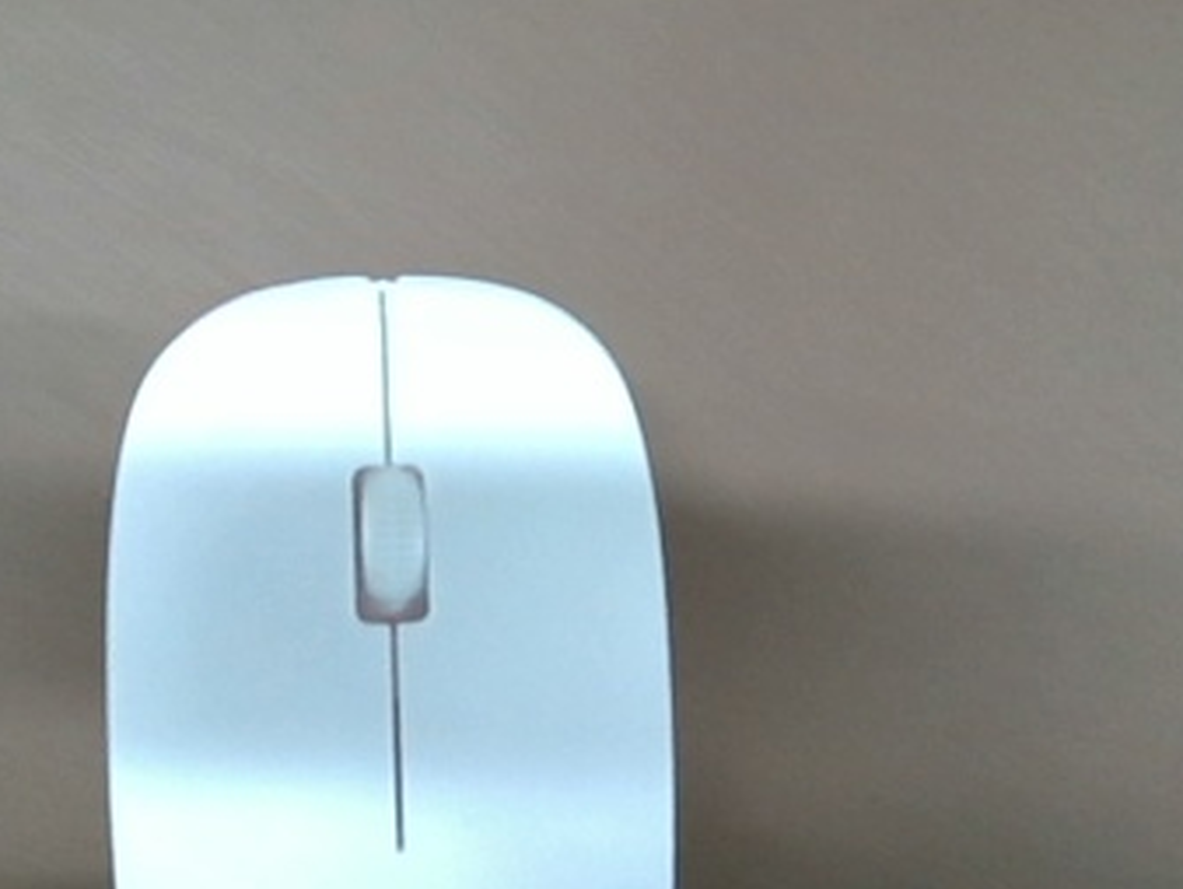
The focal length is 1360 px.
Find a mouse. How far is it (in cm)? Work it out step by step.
Position in the image: (390, 687)
Edge pixels: (111, 779), (671, 761)
Apparent size = √((671 − 111)² + (779 − 761)²) = 560 px
Physical size ≈ 5.4 cm
Depth = focal length × physical size ÷ apparent size = 1360 × 5.4 ÷ 560 = 13.1 cm
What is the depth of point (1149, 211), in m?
0.20
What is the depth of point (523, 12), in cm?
19.0
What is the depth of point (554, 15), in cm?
19.1
